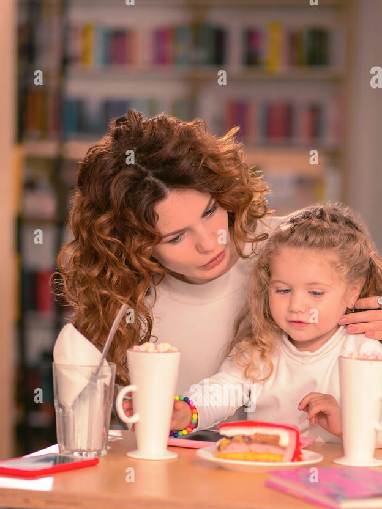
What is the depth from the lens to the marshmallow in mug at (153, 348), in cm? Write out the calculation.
Opposite edges: (133, 346), (177, 349)
Physical span parallel to the image plane ≈ 6.4 cm
Span in the image = √((177 - 133)² + (349 - 346)²) = 44 px
Focal length ≈ 2040 px
Distance = focal length × physical span / span in the image = 2040 × 6.4 / 44 = 296.7 cm
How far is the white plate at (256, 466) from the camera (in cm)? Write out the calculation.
Opposite edges: (196, 456), (322, 461)
Physical span parallel to the image plane ≈ 17.9 cm
Span in the image = √((322 - 196)² + (461 - 456)²) = 126 px
Distance = focal length × physical span / span in the image = 2040 × 17.9 / 126 = 289.8 cm
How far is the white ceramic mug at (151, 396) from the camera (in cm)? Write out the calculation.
Opposite edges: (152, 346), (148, 459)
Physical span parallel to the image plane ≈ 16.3 cm
Span in the image = √((152 - 148)² + (459 - 346)²) = 113 px
Distance = focal length × physical span / span in the image = 2040 × 16.3 / 113 = 294.3 cm
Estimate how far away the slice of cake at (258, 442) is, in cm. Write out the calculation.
Opposite edges: (219, 439), (301, 445)
Physical span parallel to the image plane ≈ 11.9 cm
Span in the image = √((301 - 219)² + (445 - 439)²) = 82 px
Distance = focal length × physical span / span in the image = 2040 × 11.9 / 82 = 296.0 cm
